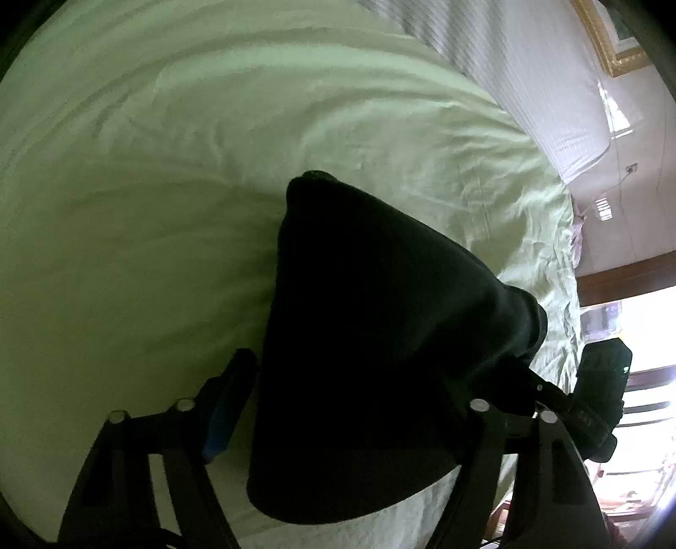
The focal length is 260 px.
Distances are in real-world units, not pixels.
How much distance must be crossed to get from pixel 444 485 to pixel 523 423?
0.20 metres

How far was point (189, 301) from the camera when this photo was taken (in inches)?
4.37

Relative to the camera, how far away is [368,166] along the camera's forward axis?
0.18m

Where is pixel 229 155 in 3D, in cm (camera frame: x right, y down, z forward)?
(-5.9, -7.4, 13.0)

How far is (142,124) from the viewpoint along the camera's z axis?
100mm

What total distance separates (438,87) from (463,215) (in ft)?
0.61

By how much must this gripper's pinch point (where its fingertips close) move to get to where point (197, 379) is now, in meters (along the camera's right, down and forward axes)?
(-0.064, 0.011, -0.024)

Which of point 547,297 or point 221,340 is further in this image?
point 547,297

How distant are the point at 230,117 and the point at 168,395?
0.16 metres

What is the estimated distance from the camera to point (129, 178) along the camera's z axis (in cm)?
9.9

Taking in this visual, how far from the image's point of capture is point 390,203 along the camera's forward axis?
19.3cm

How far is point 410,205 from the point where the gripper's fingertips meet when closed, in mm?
142

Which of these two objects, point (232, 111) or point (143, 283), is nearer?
point (143, 283)

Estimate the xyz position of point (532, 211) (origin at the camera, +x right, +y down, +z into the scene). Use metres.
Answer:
(0.334, -0.121, 0.329)

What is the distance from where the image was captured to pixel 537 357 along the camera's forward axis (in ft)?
0.87

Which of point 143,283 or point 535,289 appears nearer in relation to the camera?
point 143,283

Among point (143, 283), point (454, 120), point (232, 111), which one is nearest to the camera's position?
point (143, 283)

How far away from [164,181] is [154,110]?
5.4cm

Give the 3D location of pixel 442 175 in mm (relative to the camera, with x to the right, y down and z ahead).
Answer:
(114, -111, 236)

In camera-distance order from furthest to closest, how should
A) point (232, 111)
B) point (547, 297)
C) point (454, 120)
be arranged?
point (547, 297) > point (454, 120) > point (232, 111)

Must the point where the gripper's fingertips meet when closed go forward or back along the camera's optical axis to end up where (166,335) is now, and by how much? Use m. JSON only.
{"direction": "back", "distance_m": 0.028}

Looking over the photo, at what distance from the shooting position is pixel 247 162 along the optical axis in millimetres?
135

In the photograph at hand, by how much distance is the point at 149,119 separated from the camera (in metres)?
0.10

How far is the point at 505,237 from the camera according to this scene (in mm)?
267

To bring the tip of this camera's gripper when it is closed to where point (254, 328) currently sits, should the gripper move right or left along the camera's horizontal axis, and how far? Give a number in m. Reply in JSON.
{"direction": "left", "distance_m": 0.039}

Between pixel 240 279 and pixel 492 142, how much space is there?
1.321 ft

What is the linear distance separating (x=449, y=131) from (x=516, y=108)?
29.1 cm
